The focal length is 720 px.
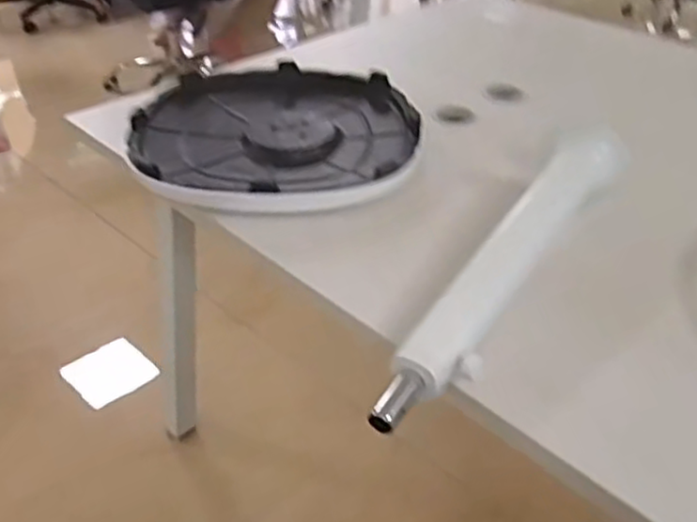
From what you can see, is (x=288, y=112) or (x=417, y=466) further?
(x=417, y=466)

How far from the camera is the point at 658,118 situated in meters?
1.198

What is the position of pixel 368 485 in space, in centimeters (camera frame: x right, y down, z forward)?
(4.2, 47.1, 150.9)

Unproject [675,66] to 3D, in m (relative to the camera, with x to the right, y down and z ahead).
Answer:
(0.621, -0.370, 1.367)

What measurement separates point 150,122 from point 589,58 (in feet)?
2.522

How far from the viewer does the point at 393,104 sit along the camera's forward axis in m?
1.076

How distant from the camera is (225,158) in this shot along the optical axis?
97.0cm

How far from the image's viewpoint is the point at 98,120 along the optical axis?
1664 mm

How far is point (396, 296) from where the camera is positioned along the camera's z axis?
776 millimetres

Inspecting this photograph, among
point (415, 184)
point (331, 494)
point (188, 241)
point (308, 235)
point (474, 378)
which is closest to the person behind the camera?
point (474, 378)

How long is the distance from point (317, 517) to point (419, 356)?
979mm

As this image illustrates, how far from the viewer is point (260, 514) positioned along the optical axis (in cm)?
146.9

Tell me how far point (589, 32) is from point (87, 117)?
1.119 m

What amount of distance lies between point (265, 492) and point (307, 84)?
84.5 cm

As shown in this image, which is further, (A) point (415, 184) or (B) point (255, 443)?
(B) point (255, 443)

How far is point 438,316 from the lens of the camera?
0.652m

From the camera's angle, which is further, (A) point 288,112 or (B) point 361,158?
(A) point 288,112

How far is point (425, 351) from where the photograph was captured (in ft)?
2.060

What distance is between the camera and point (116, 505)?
1509mm

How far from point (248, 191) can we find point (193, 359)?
2.531 feet

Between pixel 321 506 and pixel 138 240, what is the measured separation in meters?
1.168

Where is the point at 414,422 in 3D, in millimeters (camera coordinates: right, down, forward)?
(139, 341, 1515)

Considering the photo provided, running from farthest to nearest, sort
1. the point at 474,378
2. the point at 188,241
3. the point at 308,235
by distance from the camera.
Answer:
the point at 188,241 → the point at 308,235 → the point at 474,378
